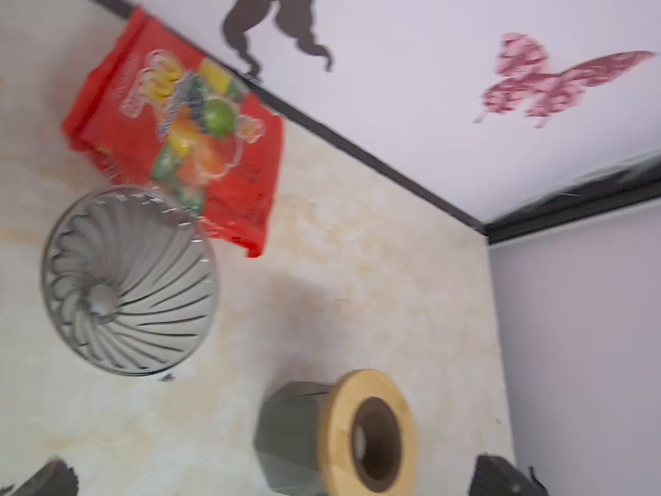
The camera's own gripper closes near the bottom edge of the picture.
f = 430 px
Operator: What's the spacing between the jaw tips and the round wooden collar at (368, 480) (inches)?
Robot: 9.6 inches
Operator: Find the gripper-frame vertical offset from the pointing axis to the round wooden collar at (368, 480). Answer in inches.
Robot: down 7.4 inches
